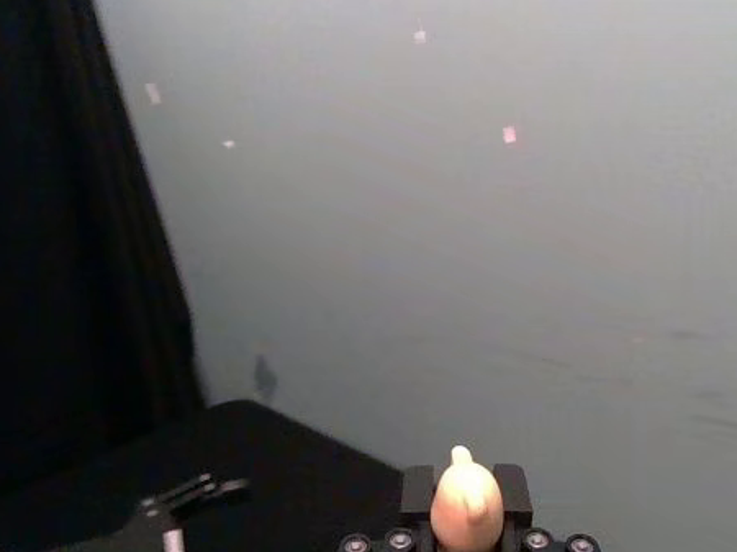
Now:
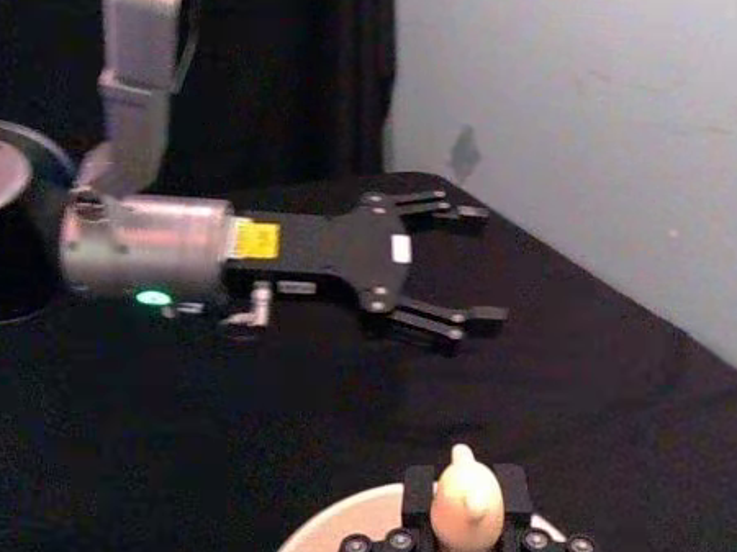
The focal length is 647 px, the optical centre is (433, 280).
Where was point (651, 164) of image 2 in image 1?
[397, 369]
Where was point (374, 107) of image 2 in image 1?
[177, 351]
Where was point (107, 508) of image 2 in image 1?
out of view
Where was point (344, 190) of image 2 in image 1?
[160, 444]
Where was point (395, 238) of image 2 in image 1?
[168, 535]
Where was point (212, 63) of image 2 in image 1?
[6, 358]
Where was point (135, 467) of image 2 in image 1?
out of view
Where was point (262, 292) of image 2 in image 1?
out of view
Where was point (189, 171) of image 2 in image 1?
[2, 464]
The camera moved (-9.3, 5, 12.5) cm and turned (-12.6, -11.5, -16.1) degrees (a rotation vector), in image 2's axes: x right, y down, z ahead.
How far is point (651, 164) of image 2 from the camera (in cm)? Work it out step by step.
In image 1: (397, 369)
Lens distortion: small
Corrected for the turn = (397, 369) rotated by (12.6, 11.5, 16.1) degrees = (523, 232)
Disparity in x = 523 - 651 = -128 px
Pixels from centre = 523 - 433 = 90 px
Depth = (focal length * move right - pixels from centre * move ahead) / disparity = (647 * (-9.3) - 90 * 12.5) / (-128) = (-6017.1 - 1125) / (-128) = -7142.1 / (-128) = 55.8 cm
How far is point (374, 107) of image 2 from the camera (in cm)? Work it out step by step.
In image 1: (177, 351)
Lens distortion: small
Corrected for the turn = (177, 351) rotated by (12.6, 11.5, 16.1) degrees = (325, 157)
Disparity in y = 157 - 107 = 50 px
Pixels from centre = 157 - 280 = -123 px
Depth = (focal length * move down - pixels from centre * move ahead) / disparity = (647 * 5 - (-123) * 12.5) / 50 = (3235 - (-1537.5)) / 50 = 4772.5 / 50 = 95.5 cm
